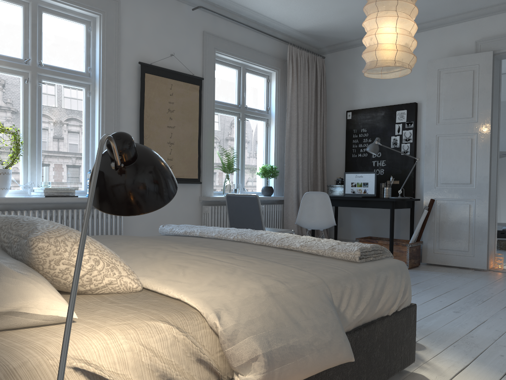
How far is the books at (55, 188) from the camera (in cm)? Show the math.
Edges: (33, 189), (77, 188)
True span ~ 35.4 cm
Span in the image = sqrt((77 - 33)**2 + (189 - 188)**2) = 44 px
Focal length ~ 440 px
Distance from the camera = focal length * true span / span in the image = 440 * 35.4 / 44 = 354.0 cm
